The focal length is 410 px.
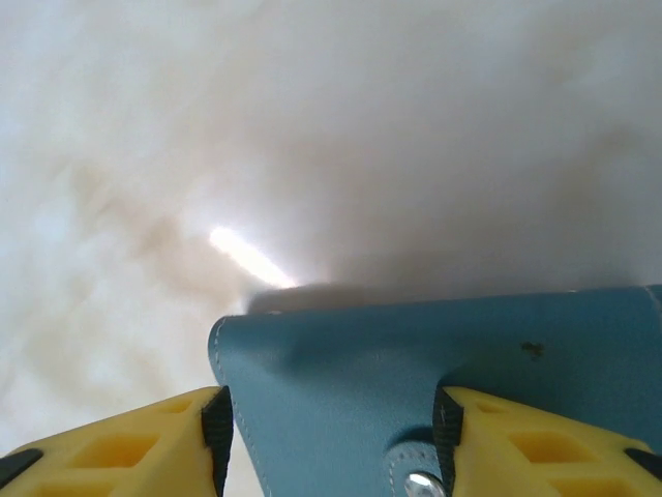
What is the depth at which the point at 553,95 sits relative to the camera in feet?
0.27

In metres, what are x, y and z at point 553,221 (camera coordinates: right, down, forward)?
(0.049, -0.007, 0.088)

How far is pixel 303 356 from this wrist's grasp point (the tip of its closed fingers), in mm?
16

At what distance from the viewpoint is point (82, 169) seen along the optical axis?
13.6cm

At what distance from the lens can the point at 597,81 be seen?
0.08 m

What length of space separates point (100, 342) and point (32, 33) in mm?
108

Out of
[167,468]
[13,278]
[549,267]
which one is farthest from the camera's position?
[13,278]

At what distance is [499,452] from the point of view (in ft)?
0.20

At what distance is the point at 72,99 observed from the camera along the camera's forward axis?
5.07 inches

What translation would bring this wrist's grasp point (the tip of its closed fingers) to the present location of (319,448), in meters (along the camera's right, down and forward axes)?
(-0.004, 0.018, 0.017)

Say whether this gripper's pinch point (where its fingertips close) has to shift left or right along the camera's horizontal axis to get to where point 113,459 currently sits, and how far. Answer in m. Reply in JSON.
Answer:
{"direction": "left", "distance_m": 0.039}

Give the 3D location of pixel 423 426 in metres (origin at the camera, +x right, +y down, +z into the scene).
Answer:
(0.022, 0.041, 0.096)

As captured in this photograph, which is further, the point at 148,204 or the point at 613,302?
the point at 148,204

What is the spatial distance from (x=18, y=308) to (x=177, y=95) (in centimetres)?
12.5

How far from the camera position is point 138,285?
14.0 centimetres

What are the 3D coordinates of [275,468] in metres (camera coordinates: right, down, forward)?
(-0.017, 0.064, 0.120)

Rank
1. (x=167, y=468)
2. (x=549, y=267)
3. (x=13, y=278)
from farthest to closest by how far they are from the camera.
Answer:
(x=13, y=278) > (x=549, y=267) > (x=167, y=468)

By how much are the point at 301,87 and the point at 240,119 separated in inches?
0.78

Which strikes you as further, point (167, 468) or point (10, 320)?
point (10, 320)

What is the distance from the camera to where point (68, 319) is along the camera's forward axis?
16.0cm

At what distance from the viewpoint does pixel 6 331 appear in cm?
17.8

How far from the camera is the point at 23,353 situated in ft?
0.58

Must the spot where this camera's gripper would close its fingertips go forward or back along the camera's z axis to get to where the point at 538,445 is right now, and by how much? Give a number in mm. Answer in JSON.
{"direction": "back", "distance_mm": 23}

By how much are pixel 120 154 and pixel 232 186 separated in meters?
0.04

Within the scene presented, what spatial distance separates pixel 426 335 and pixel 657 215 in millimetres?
52

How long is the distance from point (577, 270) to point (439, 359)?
0.119 ft

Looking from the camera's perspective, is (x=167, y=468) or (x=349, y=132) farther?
(x=349, y=132)
